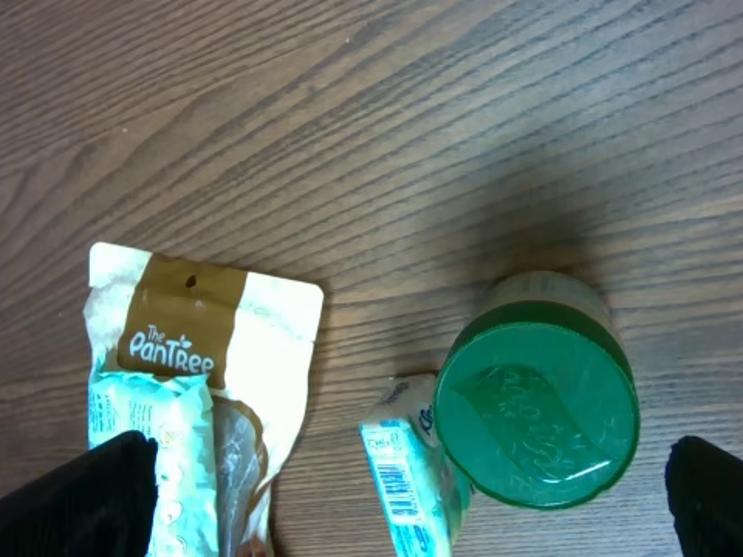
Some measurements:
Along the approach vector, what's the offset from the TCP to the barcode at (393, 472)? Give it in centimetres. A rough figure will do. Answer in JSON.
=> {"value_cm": 9}
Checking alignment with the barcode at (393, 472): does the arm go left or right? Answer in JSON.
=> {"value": "left"}
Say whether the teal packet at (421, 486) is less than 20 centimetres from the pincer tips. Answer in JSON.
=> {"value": true}
